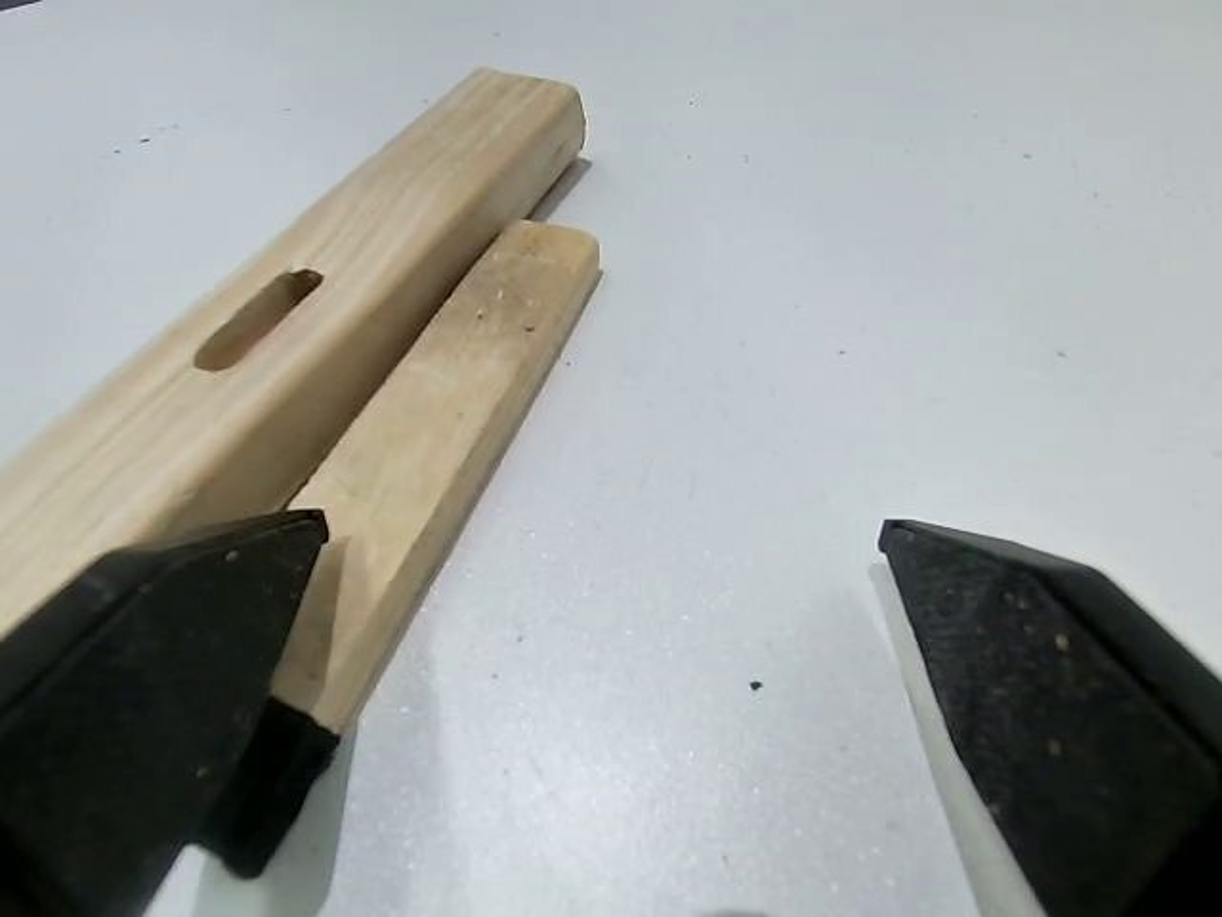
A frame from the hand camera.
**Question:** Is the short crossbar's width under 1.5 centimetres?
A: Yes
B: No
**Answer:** B

